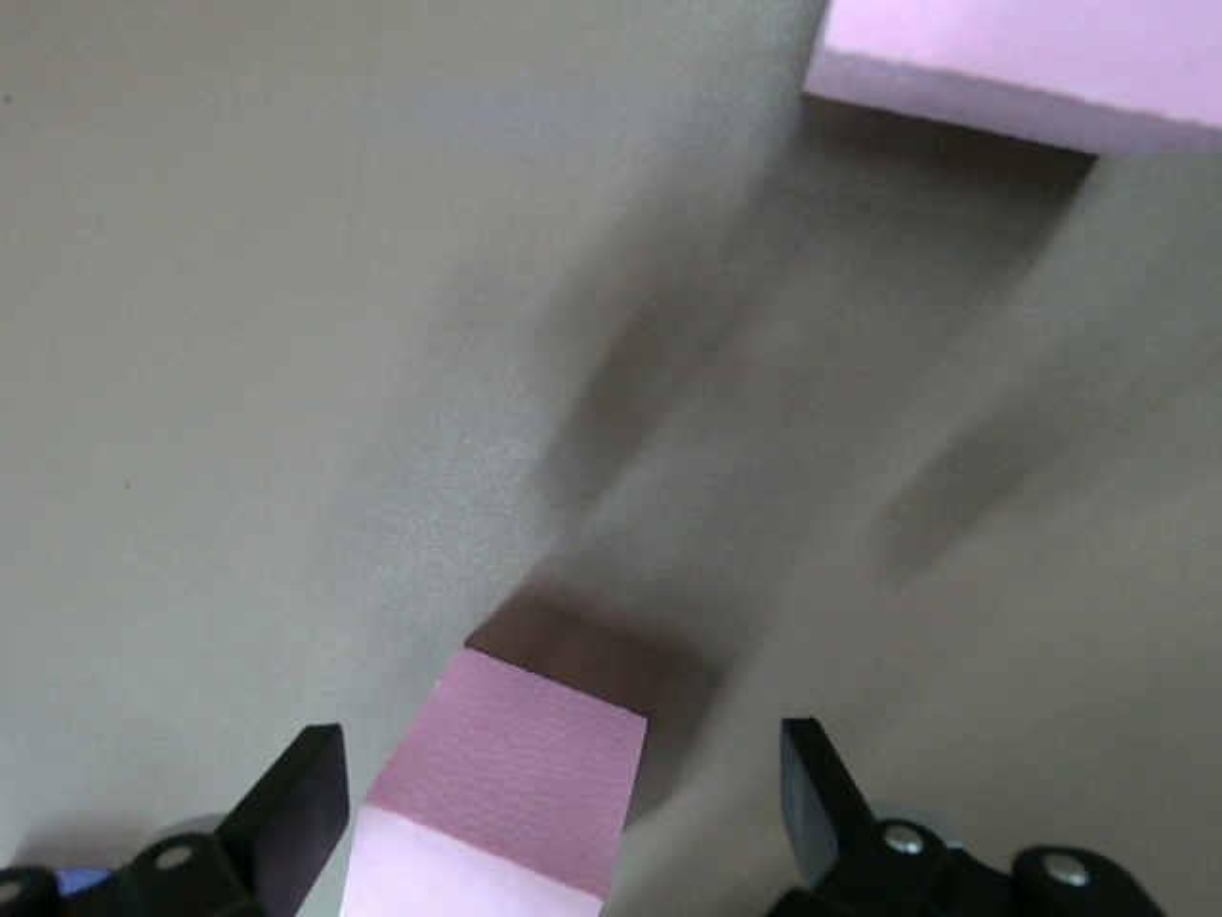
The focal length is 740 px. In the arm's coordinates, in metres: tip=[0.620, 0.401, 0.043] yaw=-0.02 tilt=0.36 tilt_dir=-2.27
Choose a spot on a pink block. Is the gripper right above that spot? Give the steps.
Pink block: at (493, 812)
Going straight down, the gripper lands at: (611, 618)
Error right in the picture ≈ -0.017 m
Error up in the picture ≈ -0.025 m
Picture right, in the arm's axes = (cos(yaw), sin(yaw)) = (cos(-0.02), sin(-0.02)) = (1.000, -0.020)
Picture up, in the arm's axes = (-sin(yaw), cos(yaw)) = (0.020, 1.000)
Move = error right × picture right + error up × picture up = -0.017 × (1.000, -0.020) + (-0.025) × (0.020, 1.000) = (-0.018, -0.025) m
Target = tip + move = (0.620, 0.401) + (-0.018, -0.025) = (0.602, 0.376) m
Distance to move = √((-0.018)² + (-0.025)²) = 0.031 m
Lined up (within 0.02 m)? 0.031 ≥ 0.02, so no
